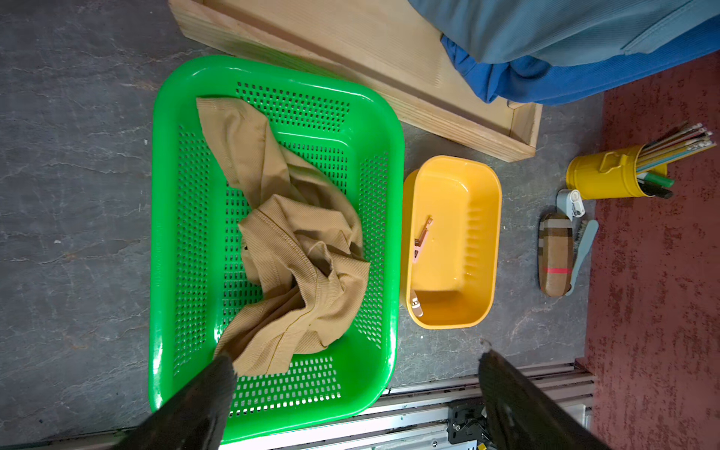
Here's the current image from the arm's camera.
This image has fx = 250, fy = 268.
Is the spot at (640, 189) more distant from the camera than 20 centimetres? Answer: Yes
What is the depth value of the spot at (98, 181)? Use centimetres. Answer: 30.3 centimetres
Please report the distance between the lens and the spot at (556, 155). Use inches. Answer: 21.6 inches
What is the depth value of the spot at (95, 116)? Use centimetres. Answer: 30.1 centimetres
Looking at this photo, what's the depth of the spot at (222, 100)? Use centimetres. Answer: 27.7 centimetres
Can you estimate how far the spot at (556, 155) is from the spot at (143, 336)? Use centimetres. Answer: 79.1 centimetres
